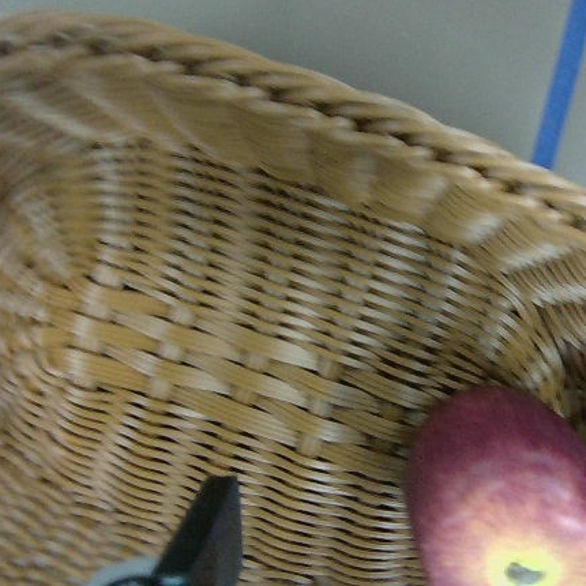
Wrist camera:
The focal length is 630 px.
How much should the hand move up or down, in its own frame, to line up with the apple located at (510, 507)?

It's 33 millimetres down.

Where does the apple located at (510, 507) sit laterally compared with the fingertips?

Probably 32 millimetres right.

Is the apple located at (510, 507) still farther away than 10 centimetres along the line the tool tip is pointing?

No

